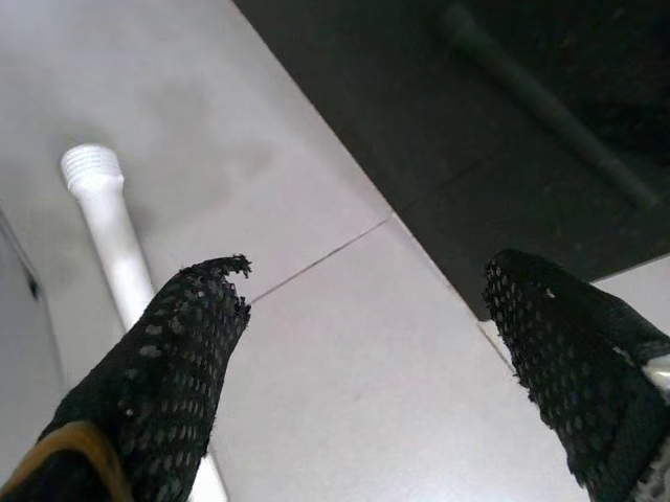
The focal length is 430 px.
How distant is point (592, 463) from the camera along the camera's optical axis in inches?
2.61

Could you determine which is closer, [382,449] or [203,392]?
[203,392]

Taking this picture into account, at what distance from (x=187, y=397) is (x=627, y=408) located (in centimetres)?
6.7

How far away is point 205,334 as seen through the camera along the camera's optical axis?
79 mm

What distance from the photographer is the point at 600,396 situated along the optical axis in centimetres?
6.4

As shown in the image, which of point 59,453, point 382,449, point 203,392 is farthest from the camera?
point 382,449

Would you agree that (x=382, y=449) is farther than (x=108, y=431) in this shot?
Yes

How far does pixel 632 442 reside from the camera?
0.191 ft

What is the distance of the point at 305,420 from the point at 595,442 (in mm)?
407

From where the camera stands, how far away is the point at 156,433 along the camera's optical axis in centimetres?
6.2

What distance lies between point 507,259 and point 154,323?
0.07 m

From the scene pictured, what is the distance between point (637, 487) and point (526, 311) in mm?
32

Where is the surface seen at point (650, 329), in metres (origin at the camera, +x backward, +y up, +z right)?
(-0.062, -0.012, 0.047)

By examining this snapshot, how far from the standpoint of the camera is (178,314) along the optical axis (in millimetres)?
71

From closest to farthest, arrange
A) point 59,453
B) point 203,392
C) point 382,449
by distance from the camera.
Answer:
point 59,453
point 203,392
point 382,449

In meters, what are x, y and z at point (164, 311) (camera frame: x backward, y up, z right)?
(-0.072, -0.011, -0.029)

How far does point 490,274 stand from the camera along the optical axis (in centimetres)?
9.7

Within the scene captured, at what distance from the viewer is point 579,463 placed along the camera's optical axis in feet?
0.23

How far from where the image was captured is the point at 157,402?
0.06 m

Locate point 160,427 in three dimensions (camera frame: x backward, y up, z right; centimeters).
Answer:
(-6.2, -2.7, -2.6)

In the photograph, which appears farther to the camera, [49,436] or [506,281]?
[506,281]

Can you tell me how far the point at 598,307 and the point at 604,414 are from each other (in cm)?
1.6
